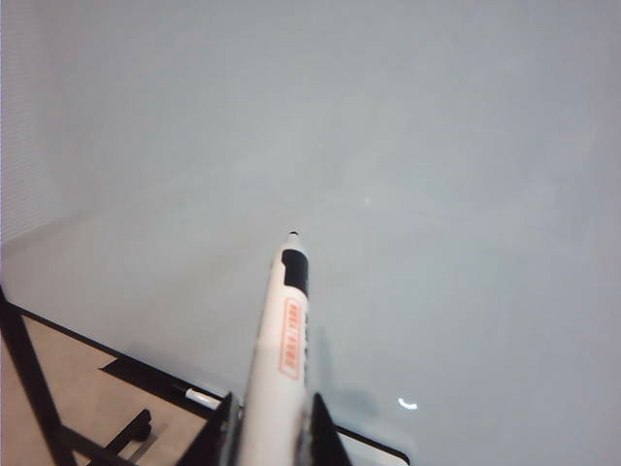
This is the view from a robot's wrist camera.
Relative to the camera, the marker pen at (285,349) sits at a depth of 11 cm.
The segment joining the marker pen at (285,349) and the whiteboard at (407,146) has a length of 30 cm.
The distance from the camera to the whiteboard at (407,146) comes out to 38 cm.
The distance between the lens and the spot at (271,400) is 9 cm.
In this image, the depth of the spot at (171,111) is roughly 48 cm.
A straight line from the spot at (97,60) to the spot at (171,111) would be 11 cm long.
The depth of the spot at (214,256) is 55 cm.
